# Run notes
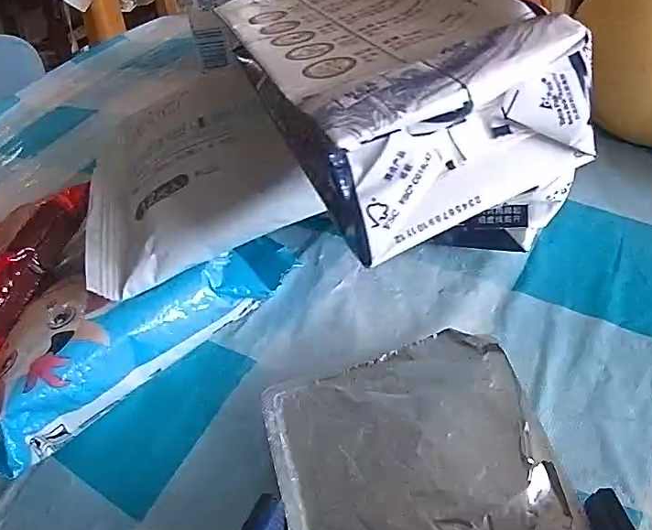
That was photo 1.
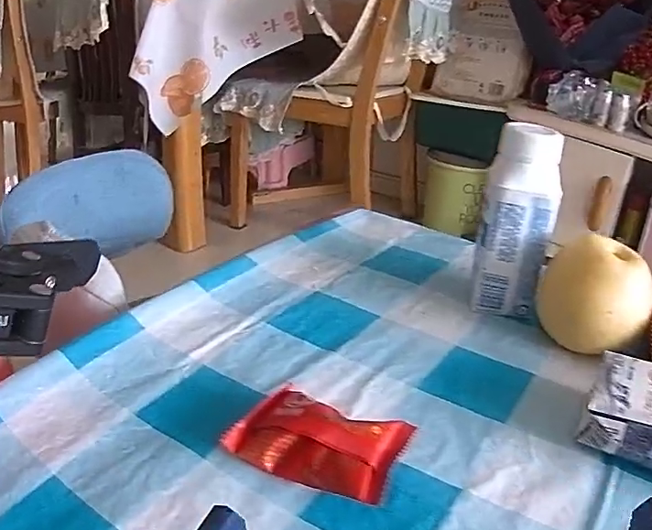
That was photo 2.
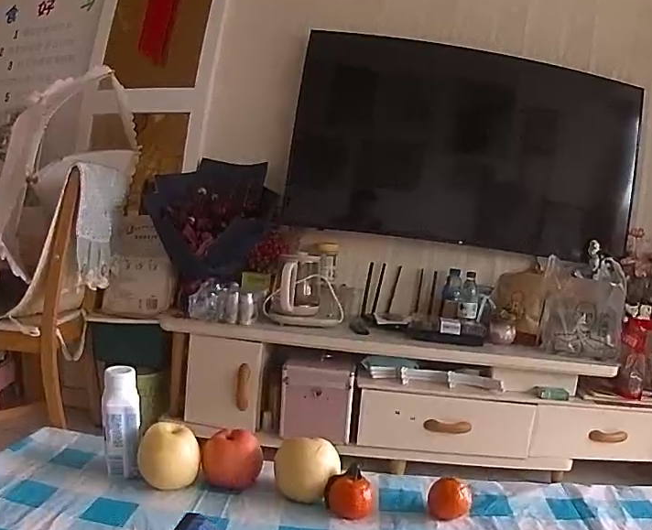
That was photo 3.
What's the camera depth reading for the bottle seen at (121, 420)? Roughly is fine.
632 mm

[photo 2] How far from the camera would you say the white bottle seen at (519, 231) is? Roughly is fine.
357 mm

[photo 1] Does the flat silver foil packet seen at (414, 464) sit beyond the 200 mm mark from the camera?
nope

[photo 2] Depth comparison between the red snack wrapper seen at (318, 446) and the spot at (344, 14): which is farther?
the spot at (344, 14)

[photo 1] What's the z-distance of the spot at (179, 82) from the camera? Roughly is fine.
337 mm

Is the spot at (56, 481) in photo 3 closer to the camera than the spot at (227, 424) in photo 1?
nope

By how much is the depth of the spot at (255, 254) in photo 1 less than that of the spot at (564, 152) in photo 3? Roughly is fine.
1665 mm

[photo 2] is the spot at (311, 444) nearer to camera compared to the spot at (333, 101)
yep

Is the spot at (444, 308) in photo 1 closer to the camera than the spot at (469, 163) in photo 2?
yep

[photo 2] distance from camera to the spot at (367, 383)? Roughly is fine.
315 mm

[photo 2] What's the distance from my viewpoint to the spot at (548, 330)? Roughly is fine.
352 mm

